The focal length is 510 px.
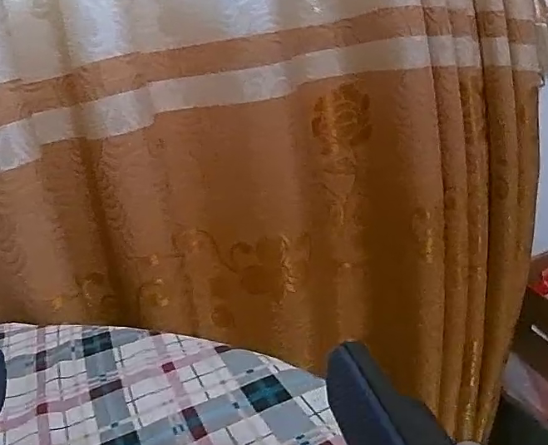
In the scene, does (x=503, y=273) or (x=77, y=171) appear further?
(x=503, y=273)

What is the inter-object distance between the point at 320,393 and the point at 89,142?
29.6cm

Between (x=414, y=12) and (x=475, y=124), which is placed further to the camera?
(x=475, y=124)

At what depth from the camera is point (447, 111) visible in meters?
0.55

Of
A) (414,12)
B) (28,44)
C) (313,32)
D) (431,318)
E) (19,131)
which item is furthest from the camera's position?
(431,318)

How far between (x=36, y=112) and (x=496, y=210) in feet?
1.81

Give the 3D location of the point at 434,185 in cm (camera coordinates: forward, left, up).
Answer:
(56.4, -18.5, 4.0)

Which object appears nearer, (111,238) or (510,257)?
(111,238)

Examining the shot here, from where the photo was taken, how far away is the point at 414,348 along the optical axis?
64.3 cm

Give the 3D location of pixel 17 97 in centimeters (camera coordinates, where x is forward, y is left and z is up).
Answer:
(34.4, 19.2, 9.6)

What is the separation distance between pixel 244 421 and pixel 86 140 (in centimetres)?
29.1

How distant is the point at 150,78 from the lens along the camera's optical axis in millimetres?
490

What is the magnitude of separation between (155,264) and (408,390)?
41.4cm

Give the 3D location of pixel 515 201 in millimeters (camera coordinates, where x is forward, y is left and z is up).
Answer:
(621, -321, 25)

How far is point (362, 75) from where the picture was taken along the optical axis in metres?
0.58

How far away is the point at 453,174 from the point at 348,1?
229 mm

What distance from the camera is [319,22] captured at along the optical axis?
568 mm

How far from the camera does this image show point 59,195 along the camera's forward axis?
16.63 inches

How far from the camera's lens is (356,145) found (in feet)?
2.02

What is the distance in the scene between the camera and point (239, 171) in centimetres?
54.1

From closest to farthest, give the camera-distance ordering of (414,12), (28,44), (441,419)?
(28,44) < (414,12) < (441,419)

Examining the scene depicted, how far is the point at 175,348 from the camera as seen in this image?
1.033 feet

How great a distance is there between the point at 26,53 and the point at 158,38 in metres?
0.14
